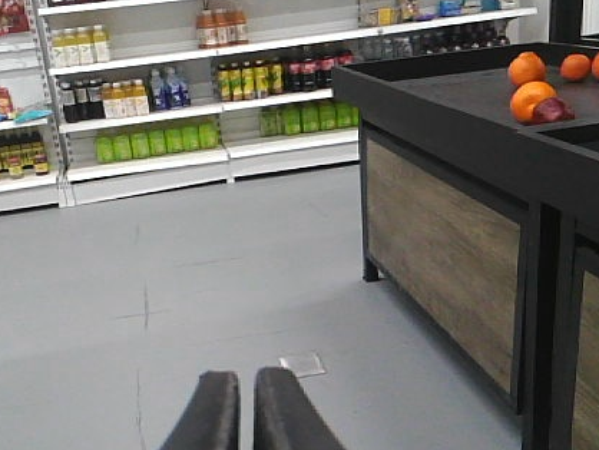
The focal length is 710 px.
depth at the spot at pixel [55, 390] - 2.010 m.
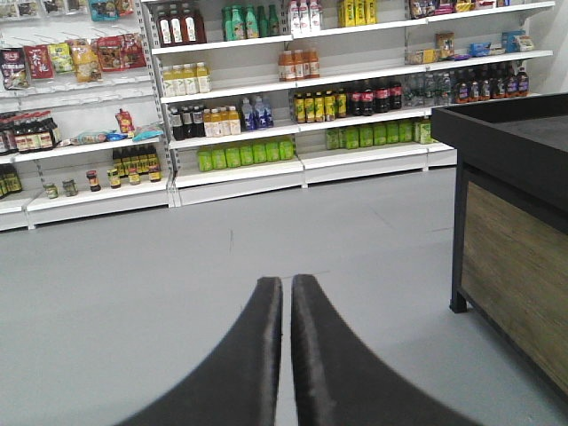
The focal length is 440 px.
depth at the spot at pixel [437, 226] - 2.326 m.
